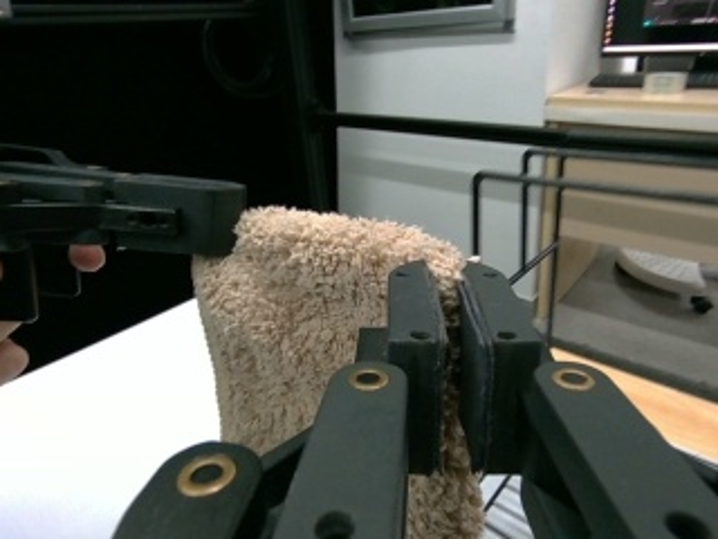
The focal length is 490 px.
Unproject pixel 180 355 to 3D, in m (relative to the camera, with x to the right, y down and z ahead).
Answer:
(-0.203, 0.099, 0.577)

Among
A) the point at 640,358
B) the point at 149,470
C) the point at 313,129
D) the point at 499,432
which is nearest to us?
the point at 499,432

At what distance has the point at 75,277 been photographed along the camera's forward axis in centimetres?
20.3

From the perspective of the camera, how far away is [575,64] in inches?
56.15

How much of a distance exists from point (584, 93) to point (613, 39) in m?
0.351

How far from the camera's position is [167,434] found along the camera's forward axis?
465 millimetres

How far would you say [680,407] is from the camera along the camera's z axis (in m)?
0.440

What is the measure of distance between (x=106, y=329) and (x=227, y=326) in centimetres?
160.2

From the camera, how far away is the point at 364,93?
1.748m

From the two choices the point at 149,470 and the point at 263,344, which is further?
the point at 149,470

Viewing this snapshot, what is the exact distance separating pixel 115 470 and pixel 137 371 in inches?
5.64

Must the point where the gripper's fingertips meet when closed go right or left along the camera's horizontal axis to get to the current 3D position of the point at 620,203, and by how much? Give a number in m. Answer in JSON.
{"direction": "right", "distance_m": 0.728}

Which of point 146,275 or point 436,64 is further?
point 146,275

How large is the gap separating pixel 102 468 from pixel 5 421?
0.479 ft

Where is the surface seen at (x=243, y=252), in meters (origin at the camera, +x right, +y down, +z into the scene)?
(-0.040, -0.006, 0.175)

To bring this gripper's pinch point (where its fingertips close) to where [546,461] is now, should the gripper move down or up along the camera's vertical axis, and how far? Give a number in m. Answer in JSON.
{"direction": "down", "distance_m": 0.021}

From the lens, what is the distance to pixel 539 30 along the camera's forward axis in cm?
126.6

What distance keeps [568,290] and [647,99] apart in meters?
0.801

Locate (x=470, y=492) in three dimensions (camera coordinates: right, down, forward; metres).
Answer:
(0.022, 0.045, 0.096)

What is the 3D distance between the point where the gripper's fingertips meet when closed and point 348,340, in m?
0.044

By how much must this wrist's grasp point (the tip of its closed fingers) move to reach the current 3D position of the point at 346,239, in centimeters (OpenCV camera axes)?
(-2.2, -1.6, 3.9)

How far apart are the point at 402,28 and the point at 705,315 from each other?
1383 mm

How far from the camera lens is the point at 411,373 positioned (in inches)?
3.04

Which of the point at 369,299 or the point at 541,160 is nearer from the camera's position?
the point at 369,299

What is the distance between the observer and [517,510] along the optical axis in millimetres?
347

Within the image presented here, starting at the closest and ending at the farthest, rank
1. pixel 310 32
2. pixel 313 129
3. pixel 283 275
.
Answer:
pixel 283 275, pixel 310 32, pixel 313 129

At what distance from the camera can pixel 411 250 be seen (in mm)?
126
